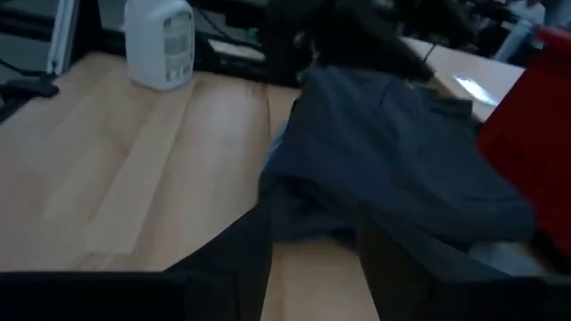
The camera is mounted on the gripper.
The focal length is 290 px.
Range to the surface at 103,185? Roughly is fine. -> Relative to the camera, the surface at 103,185 sits at a depth of 32 centimetres.
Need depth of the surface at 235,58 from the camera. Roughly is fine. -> From the lens, the surface at 235,58 is about 60 centimetres away.
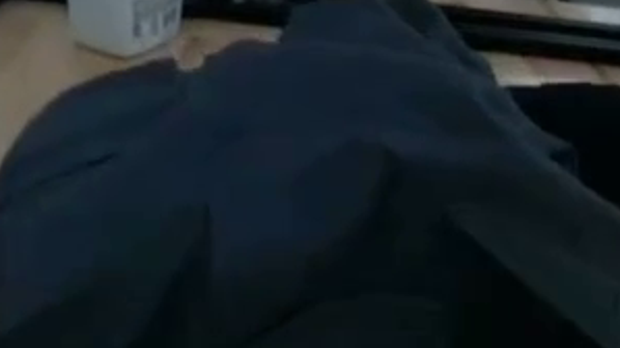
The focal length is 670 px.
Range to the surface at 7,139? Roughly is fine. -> Relative to the camera, the surface at 7,139 sits at a depth of 47 centimetres.
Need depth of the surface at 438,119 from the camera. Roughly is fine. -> From the lens, the surface at 438,119 is about 19 centimetres away.
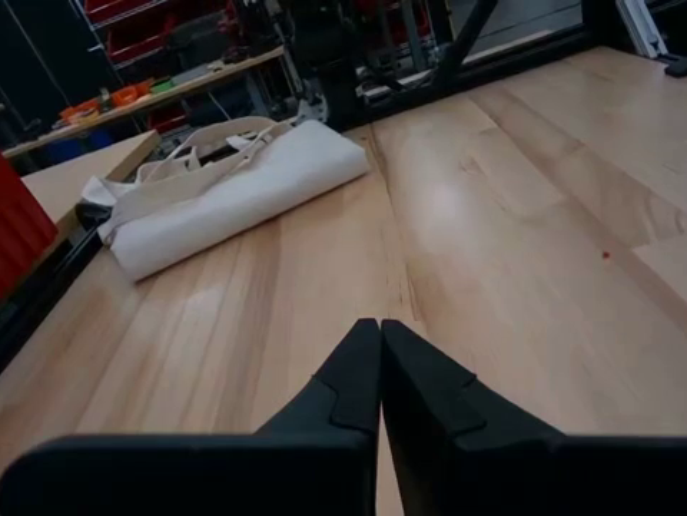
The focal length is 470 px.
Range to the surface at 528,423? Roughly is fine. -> Relative to the camera, the surface at 528,423 sits at a depth of 6 centimetres.
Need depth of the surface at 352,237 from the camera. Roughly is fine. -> From the lens, the surface at 352,237 is about 42 centimetres away.
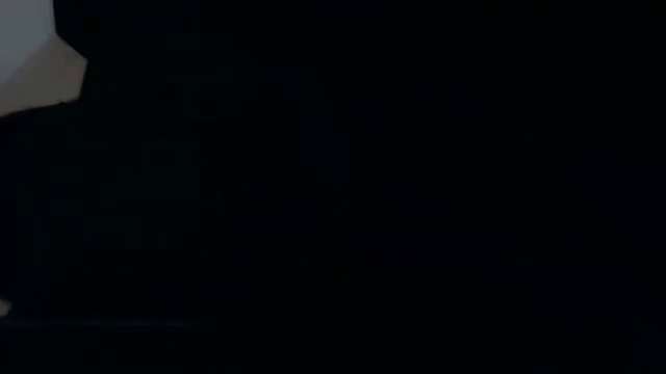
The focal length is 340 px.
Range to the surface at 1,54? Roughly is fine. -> Relative to the camera, the surface at 1,54 sits at a depth of 12 centimetres.
